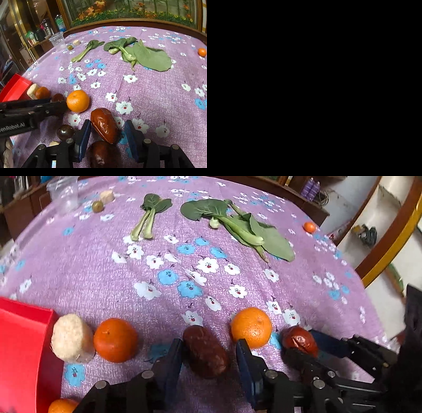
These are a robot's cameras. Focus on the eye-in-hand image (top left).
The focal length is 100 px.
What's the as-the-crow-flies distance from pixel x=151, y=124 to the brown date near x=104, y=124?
65 millimeters.
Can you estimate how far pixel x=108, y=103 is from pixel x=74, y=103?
52 millimeters.
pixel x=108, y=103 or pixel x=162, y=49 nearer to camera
Pixel x=108, y=103.
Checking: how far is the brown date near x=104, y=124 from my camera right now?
101 millimeters.
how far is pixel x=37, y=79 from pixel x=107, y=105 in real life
276 millimeters.
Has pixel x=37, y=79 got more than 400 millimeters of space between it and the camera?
No.
